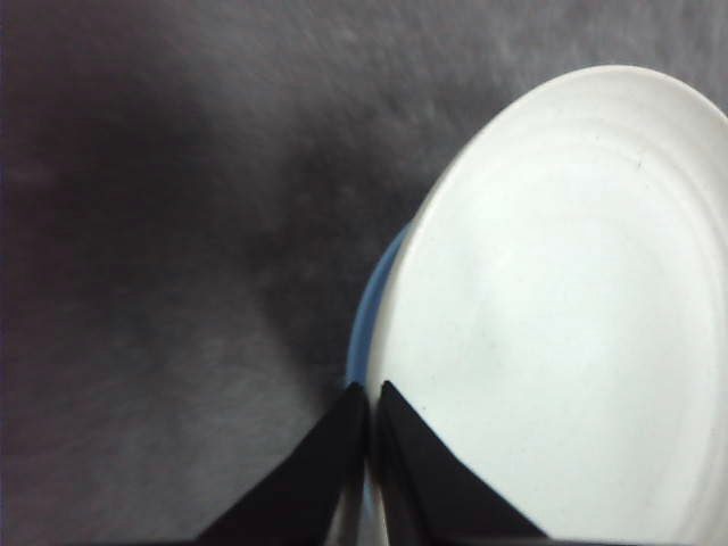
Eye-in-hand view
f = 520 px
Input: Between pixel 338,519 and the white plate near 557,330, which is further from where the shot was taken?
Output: The white plate near 557,330
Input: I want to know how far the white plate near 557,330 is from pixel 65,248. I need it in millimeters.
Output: 183 mm
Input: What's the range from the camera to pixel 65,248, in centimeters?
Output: 19.8 cm
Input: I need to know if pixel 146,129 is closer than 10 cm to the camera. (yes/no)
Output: No
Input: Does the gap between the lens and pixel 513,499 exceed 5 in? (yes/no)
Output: Yes
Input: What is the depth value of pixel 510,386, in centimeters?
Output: 16.4 cm
